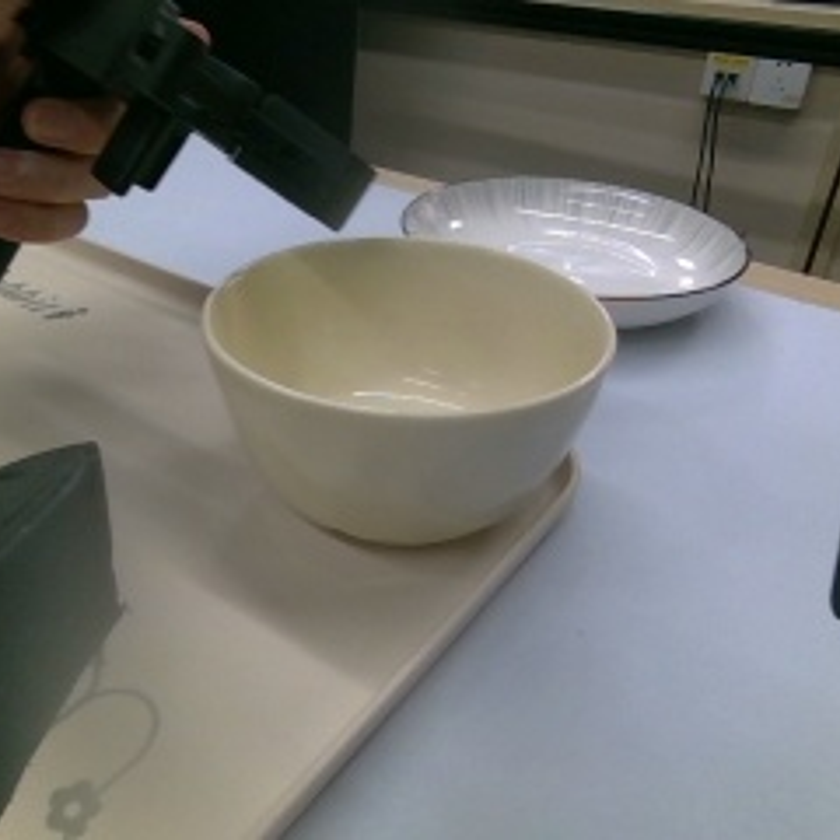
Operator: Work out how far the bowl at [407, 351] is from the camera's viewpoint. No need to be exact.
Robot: approximately 29 centimeters
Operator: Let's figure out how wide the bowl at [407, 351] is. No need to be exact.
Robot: approximately 10 centimeters
